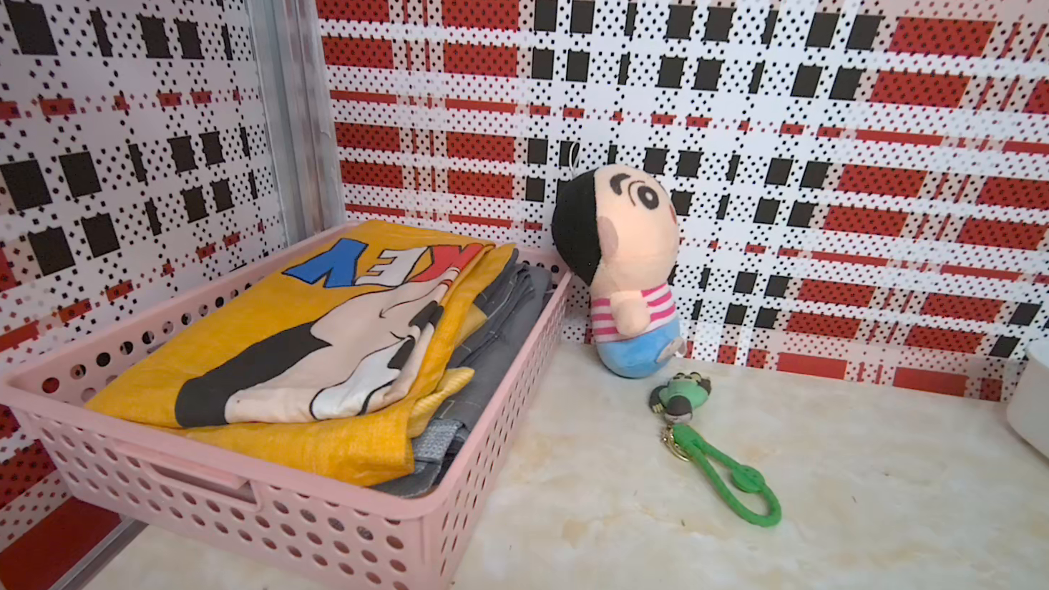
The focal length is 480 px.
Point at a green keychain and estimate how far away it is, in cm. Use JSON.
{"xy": [675, 399], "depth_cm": 39.0}
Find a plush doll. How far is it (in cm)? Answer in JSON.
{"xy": [614, 210], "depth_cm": 37.0}
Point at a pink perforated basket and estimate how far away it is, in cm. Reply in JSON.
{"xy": [375, 545], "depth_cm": 21.7}
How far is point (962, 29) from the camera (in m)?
0.373
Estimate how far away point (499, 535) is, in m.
0.292
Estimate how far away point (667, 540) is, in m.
0.296
